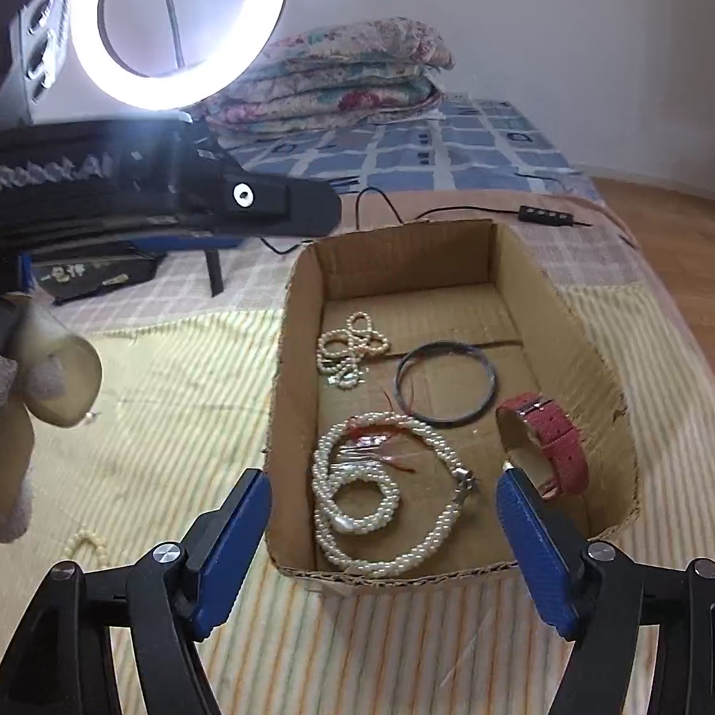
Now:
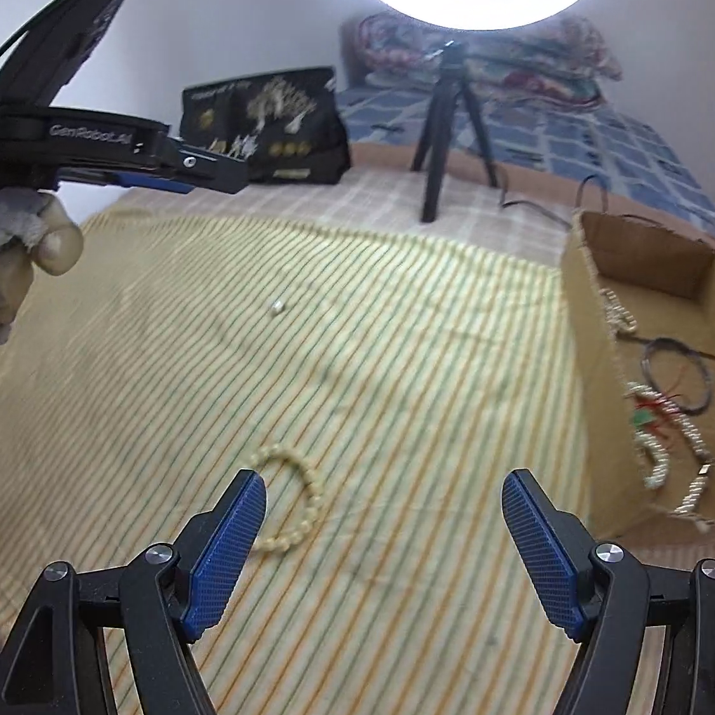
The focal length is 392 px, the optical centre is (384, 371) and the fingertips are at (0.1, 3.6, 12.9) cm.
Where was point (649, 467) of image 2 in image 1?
[373, 506]
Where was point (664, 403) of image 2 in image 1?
[409, 425]
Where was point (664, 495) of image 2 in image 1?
[398, 534]
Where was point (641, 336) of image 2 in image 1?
[397, 351]
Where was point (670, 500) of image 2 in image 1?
[409, 539]
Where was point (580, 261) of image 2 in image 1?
[294, 304]
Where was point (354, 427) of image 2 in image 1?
[127, 508]
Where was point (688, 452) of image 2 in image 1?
[445, 474]
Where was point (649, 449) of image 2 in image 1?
[379, 484]
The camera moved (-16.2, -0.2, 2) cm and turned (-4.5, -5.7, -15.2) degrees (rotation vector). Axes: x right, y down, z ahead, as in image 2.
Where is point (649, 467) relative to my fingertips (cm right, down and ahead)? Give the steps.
In image 1: (373, 506)
Lens distortion: too large to triangulate
Depth by eye: about 19.4 cm
Right of the camera: about 16.2 cm
Down from the camera: about 5.9 cm
Offset = (right, down, depth) - fingertips = (16.2, 5.9, 19.4) - (0.1, 3.6, 12.9) = (16.1, 2.3, 6.5) cm
If I closed now, would that point be between the fingertips? no
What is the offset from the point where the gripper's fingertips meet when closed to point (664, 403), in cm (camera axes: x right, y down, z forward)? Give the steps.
In image 1: (409, 425)
Lens distortion: too large to triangulate
Depth by eye: about 21.9 cm
Right of the camera: about 19.4 cm
Down from the camera: about 2.2 cm
Offset = (right, down, depth) - fingertips = (19.4, 2.2, 21.9) - (0.1, 3.6, 12.9) = (19.3, -1.4, 9.0) cm
If I closed now, would that point be between the fingertips? no
